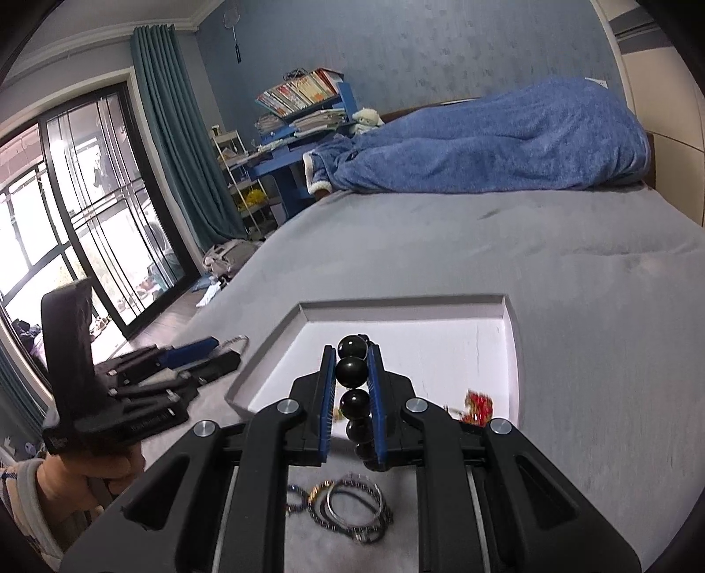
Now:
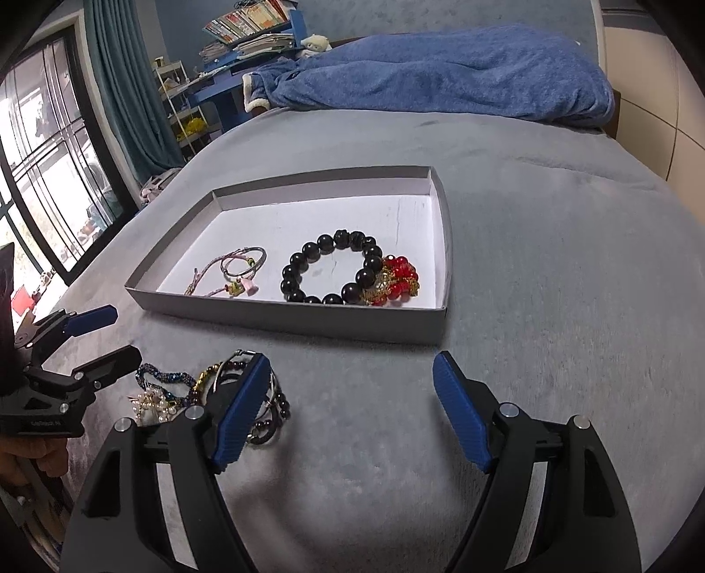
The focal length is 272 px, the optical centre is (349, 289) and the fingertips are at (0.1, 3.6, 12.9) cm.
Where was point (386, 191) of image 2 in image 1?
[465, 316]
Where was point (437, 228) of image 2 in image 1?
[511, 359]
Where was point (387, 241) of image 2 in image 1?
[469, 371]
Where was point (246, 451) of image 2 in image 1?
[356, 547]
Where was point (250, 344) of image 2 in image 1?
[355, 467]
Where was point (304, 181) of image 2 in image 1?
[388, 305]
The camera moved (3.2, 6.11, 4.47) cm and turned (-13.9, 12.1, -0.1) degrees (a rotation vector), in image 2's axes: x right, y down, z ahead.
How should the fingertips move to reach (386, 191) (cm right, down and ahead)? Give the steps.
In image 1: (465, 316)
Lens distortion: too large to triangulate
Estimated depth ≈ 28.4 cm
Right of the camera ≈ 4.1 cm
Down from the camera ≈ -10.7 cm
From the fingertips = (right, down, depth) − fingertips = (4.1, -10.7, 28.4) − (0.1, 3.6, 12.9) = (4.0, -14.3, 15.5) cm
If I closed now, would that point be between the fingertips? no
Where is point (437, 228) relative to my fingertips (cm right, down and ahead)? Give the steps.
In image 1: (511, 359)
Lens distortion: too large to triangulate
Estimated depth ≈ 22.0 cm
Right of the camera ≈ 7.6 cm
Down from the camera ≈ -5.2 cm
From the fingertips = (right, down, depth) − fingertips = (7.6, -5.2, 22.0) − (0.1, 3.6, 12.9) = (7.5, -8.8, 9.1) cm
If I closed now, would that point be between the fingertips? no
